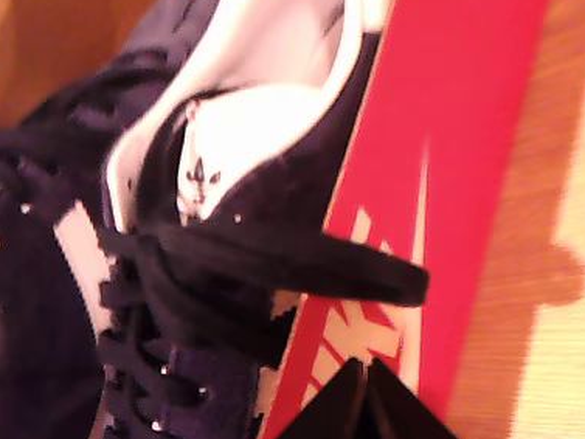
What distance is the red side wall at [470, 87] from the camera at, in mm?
213 millimeters
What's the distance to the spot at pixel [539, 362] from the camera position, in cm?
20.2 centimeters
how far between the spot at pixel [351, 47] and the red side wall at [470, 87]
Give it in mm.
48 millimeters
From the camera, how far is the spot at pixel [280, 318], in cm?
17.2 centimeters
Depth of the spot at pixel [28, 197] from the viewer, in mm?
233 millimeters
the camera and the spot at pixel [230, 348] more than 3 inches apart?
yes
